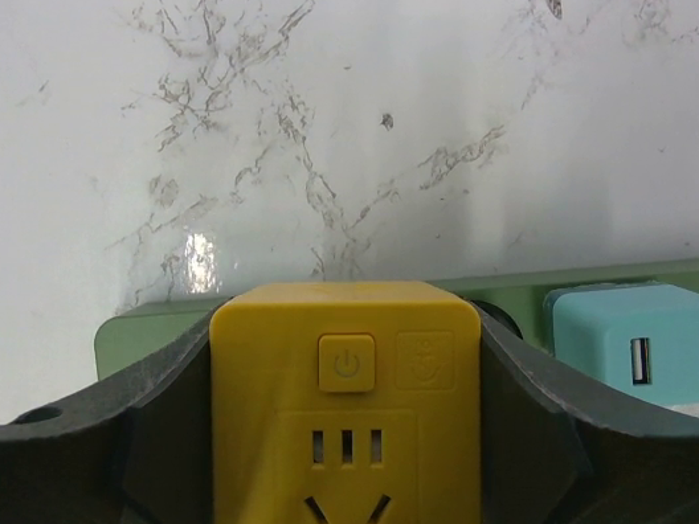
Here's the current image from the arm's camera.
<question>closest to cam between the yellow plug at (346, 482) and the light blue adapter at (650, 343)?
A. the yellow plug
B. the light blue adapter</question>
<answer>A</answer>
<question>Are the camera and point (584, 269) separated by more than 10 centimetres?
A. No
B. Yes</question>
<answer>B</answer>
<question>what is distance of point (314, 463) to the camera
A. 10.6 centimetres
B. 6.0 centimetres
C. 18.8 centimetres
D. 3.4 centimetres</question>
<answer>A</answer>
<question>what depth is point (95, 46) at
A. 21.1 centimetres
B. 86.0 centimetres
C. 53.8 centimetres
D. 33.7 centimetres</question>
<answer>A</answer>
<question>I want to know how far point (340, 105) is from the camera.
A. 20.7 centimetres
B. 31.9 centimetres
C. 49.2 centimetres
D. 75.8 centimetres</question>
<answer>A</answer>
